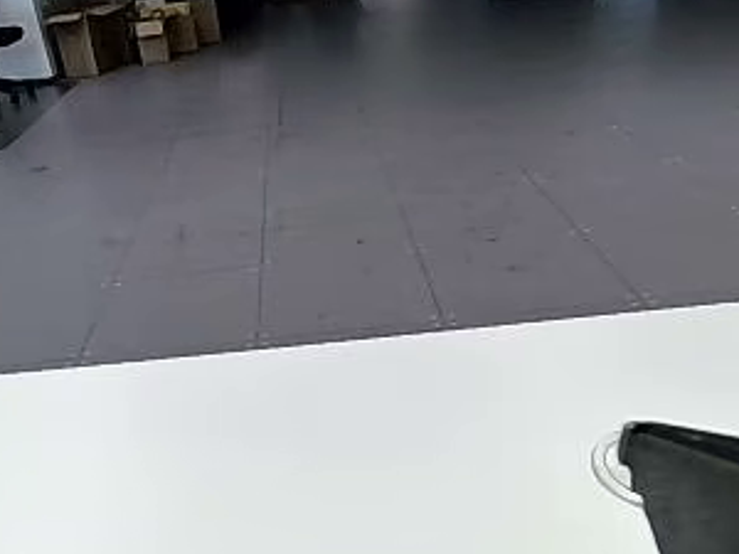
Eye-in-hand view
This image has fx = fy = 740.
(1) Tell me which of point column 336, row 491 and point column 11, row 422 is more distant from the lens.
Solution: point column 11, row 422
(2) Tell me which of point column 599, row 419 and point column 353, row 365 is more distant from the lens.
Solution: point column 353, row 365
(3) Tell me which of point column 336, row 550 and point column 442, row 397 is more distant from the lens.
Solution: point column 442, row 397
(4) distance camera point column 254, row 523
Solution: 34.0 cm
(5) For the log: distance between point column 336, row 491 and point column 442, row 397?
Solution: 9.2 cm
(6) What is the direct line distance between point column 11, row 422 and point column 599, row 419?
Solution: 33.7 cm
